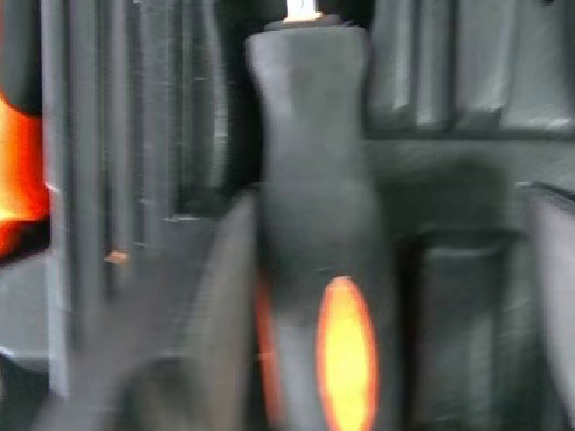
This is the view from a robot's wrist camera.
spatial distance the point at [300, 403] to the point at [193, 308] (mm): 31
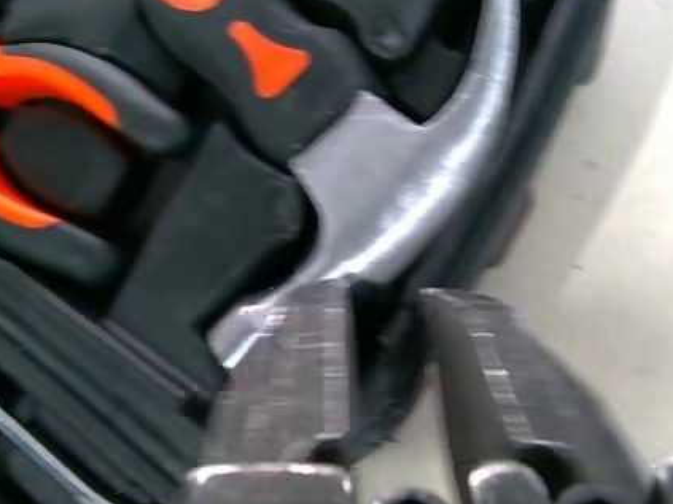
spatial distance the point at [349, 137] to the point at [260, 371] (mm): 63
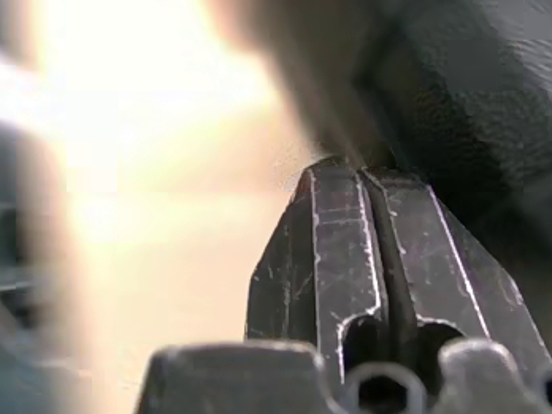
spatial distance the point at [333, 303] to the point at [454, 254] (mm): 16
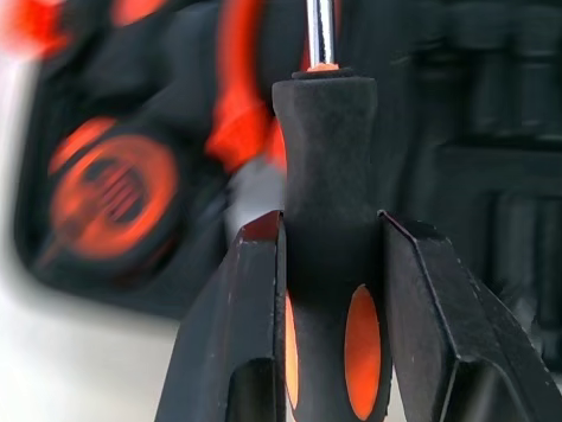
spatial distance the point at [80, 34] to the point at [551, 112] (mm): 184
